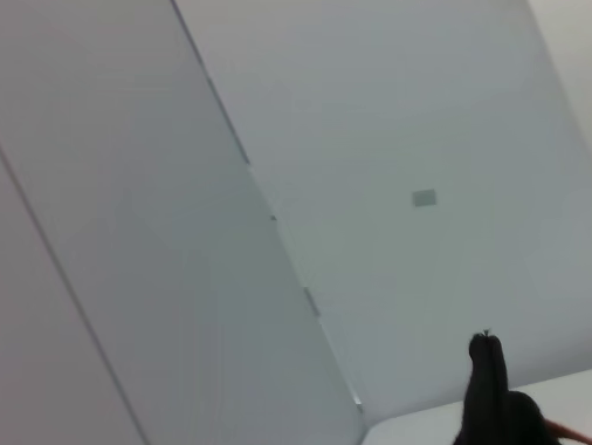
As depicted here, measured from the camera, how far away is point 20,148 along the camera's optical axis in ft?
1.961

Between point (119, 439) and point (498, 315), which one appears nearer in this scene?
point (119, 439)

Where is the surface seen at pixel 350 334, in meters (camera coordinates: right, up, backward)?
(0.076, -0.157, -0.996)

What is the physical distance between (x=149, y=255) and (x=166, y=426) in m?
0.167

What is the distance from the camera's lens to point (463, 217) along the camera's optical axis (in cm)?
90.5

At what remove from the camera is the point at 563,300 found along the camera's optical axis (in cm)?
89.0

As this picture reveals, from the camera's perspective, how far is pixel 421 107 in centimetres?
88.8

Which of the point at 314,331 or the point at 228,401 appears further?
the point at 314,331

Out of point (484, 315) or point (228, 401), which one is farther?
point (484, 315)

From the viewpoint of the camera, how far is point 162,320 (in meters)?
0.699

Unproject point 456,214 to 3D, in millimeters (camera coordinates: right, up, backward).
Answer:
(206, 10, -907)

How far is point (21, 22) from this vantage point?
646 millimetres

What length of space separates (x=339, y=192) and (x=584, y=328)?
35.4cm

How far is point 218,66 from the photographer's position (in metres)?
0.949

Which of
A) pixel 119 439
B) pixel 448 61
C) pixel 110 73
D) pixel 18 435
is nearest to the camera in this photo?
pixel 18 435

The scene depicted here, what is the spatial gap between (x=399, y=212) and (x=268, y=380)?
276 mm

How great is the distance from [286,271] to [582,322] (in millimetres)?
384

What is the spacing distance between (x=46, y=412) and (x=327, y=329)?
517mm

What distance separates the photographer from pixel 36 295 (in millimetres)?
567

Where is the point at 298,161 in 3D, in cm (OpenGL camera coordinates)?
(0.4, 8.2, -95.3)

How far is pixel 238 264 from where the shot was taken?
2.821 feet

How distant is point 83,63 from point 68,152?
0.109 meters

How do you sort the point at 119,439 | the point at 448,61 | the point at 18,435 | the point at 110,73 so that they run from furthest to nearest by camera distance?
1. the point at 448,61
2. the point at 110,73
3. the point at 119,439
4. the point at 18,435
